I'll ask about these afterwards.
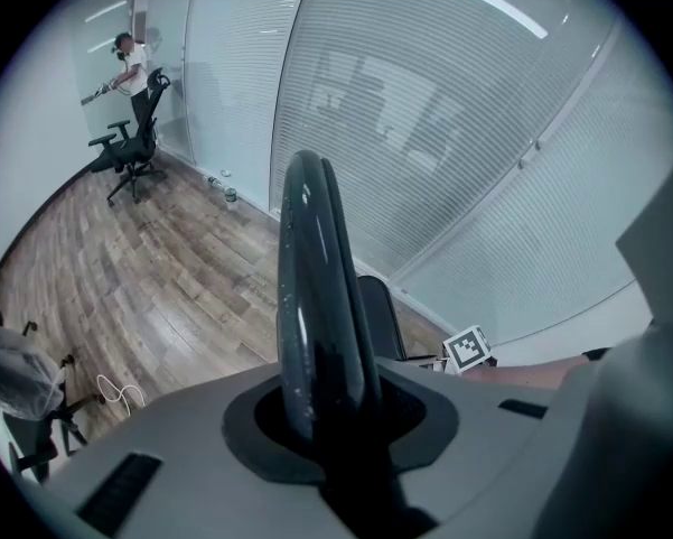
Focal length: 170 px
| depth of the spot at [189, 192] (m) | 1.236 |
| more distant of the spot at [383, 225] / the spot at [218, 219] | spot at [218, 219] |
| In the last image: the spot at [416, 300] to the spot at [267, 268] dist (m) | 1.108 |
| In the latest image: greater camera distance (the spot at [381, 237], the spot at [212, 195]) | spot at [212, 195] |
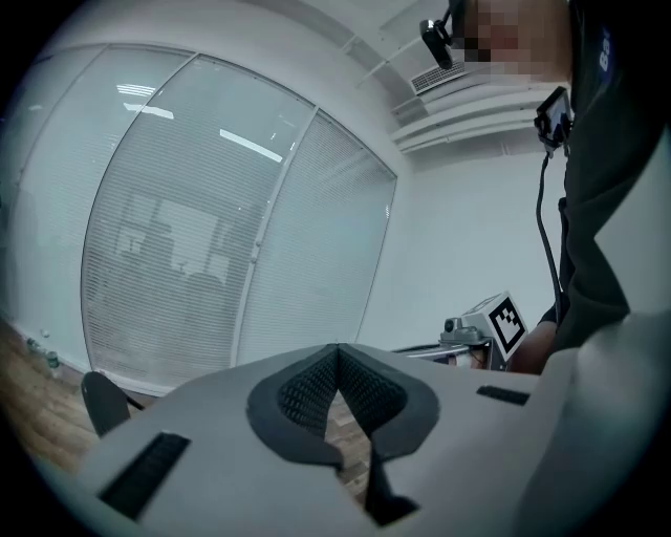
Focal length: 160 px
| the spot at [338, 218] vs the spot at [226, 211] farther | spot at [338, 218] |
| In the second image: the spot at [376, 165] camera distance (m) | 1.392 |
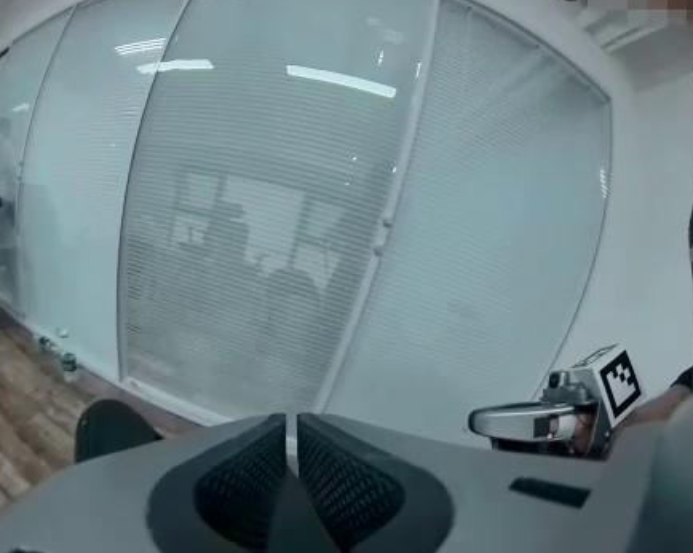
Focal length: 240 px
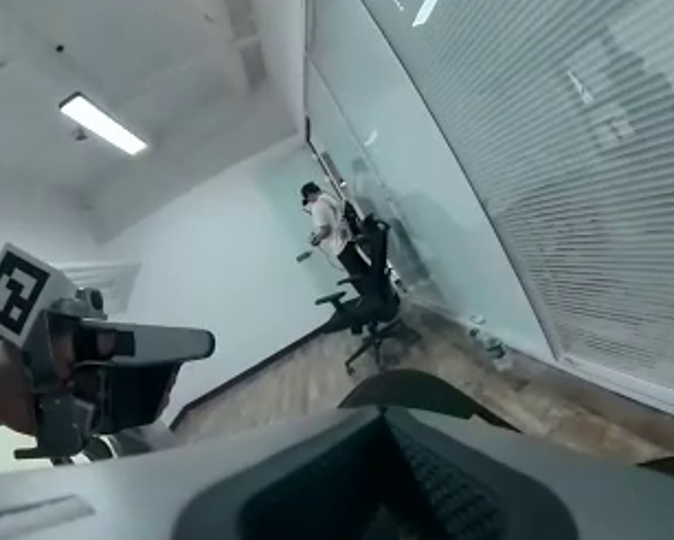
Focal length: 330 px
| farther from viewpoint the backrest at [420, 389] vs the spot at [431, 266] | spot at [431, 266] |
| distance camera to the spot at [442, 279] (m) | 2.300 |
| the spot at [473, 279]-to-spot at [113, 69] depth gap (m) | 0.928 |
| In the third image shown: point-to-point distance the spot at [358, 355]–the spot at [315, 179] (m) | 0.732 |
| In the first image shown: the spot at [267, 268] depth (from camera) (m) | 1.090 |
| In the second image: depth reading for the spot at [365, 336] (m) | 1.565 |
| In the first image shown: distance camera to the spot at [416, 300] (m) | 1.218 |
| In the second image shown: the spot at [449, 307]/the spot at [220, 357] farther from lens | spot at [449, 307] |
